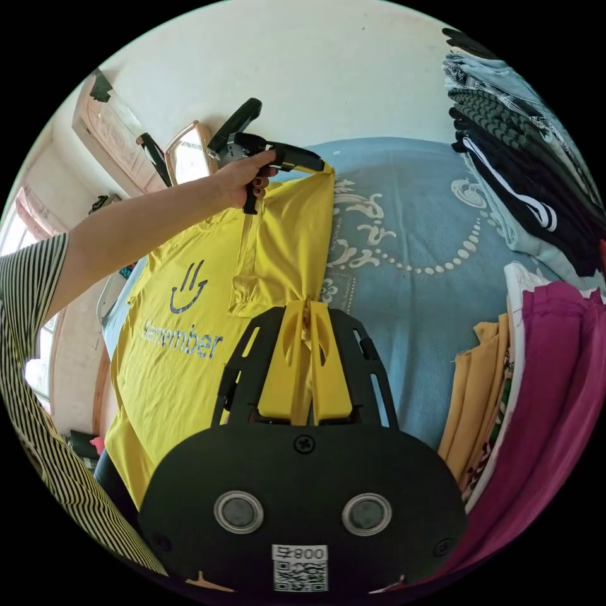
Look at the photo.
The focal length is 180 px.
- Depth reading at the spot at pixel x=163, y=289 in inches?
- approximately 14.7 inches
- Given 30 inches, is the spot at pixel x=223, y=261 nearer the camera than that?
- yes
- Estimate the true distance between the spot at pixel x=463, y=301 and the spot at pixel x=163, y=289. Use inches.
- approximately 23.3 inches
- Which has more distance from the camera: the spot at pixel x=259, y=260 or the spot at pixel x=194, y=259?
- the spot at pixel x=194, y=259
- Distance between the spot at pixel x=223, y=261 and the spot at pixel x=176, y=179 please
Use inches.
- approximately 34.8 inches
- Is the spot at pixel x=176, y=179 in excess of 60 inches from the lens?
- no
- What distance separates the spot at pixel x=194, y=259 from the spot at pixel x=386, y=222 in inches?
- approximately 16.2 inches
